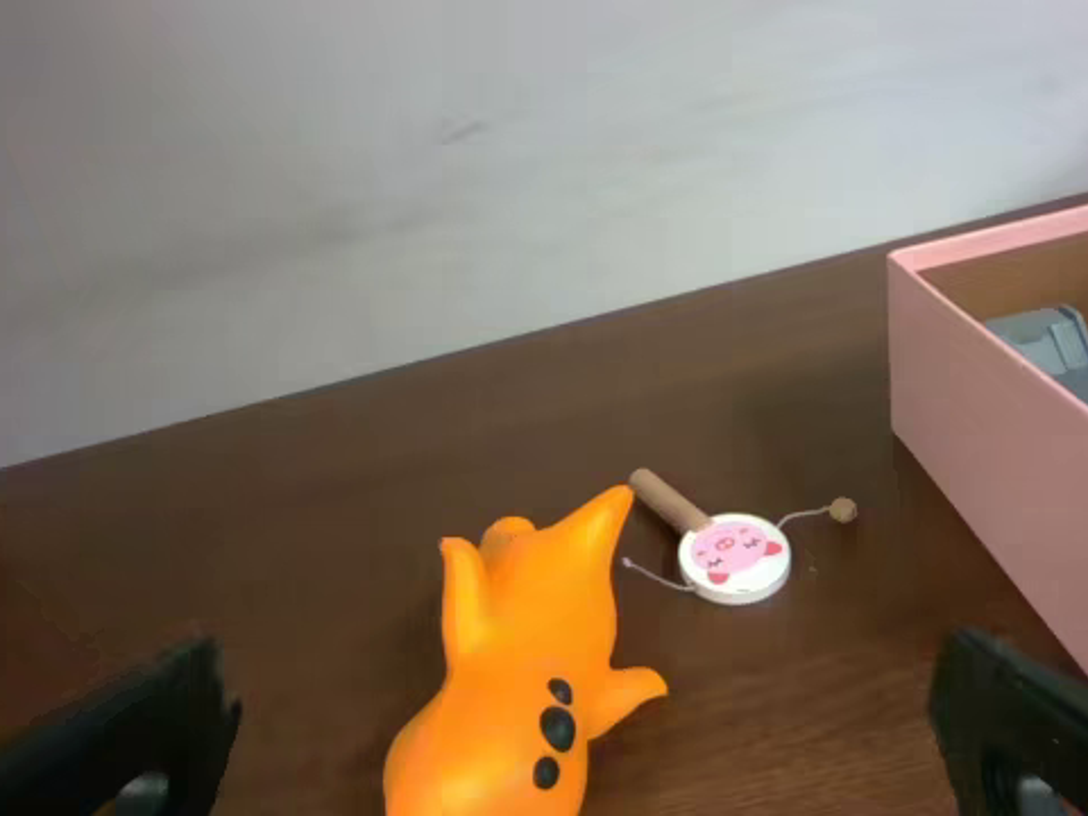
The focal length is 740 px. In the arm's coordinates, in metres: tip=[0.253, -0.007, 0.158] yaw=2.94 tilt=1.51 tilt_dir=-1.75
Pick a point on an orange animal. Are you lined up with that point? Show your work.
Orange animal: at (488, 751)
Going straight down, the gripper lands: below the image
Offset right in the image ≈ -0.055 m
Offset up in the image ≈ 0.068 m
Image right, in the arm's axes = (cos(yaw), sin(yaw)) = (cos(2.94), sin(2.94)) = (-0.980, 0.200)
Image up, in the arm's axes = (-sin(yaw), cos(yaw)) = (-0.200, -0.980)
Move = offset right * image right + offset up * image up = -0.055 * (-0.980, 0.200) + 0.068 * (-0.200, -0.980) = (0.040, -0.078) m
New position = tip + move = (0.253, -0.007) + (0.040, -0.078) = (0.293, -0.085) m
Distance to move = sqrt(0.040^2 + (-0.078)^2) = 0.088 m
Lined up (within 0.02 m)? 0.088 >= 0.02, so no
